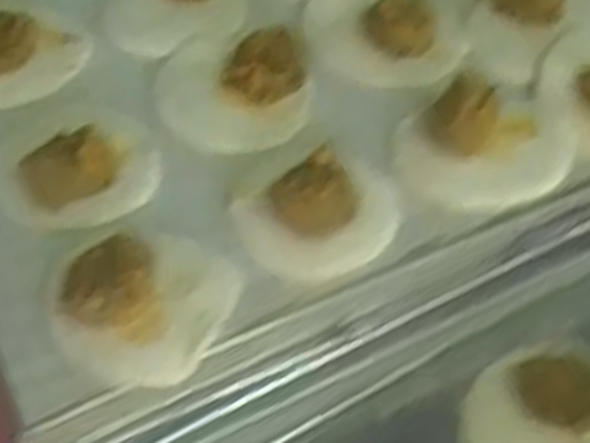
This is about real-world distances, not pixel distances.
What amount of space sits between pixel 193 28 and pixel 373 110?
117 mm

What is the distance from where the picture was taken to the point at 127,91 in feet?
2.145

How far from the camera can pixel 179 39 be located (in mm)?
667

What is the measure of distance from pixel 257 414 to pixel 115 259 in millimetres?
98

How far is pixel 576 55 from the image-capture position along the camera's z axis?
2.154 feet

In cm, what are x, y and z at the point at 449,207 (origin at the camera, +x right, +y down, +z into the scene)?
(7.9, -0.7, 58.9)

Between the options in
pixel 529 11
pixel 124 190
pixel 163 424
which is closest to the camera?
pixel 163 424

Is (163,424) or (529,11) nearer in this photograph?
(163,424)

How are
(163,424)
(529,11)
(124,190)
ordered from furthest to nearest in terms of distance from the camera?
(529,11)
(124,190)
(163,424)

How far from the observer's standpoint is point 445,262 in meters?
0.583

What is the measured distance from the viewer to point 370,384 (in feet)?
1.878

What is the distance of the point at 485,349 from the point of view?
597mm

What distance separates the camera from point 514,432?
0.554m

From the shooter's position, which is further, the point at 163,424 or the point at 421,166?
the point at 421,166

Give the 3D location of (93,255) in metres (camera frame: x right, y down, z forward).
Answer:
(-0.094, 0.016, 0.546)

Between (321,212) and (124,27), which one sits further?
(124,27)

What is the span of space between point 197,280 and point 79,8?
23.5cm

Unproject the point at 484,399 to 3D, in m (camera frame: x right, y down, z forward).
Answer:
(0.092, 0.086, 0.569)

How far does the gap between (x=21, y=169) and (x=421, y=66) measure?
22.8cm

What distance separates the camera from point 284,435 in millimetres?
552

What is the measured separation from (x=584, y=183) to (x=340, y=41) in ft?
0.526

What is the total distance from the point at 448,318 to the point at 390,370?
0.040 metres

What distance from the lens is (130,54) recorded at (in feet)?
2.191
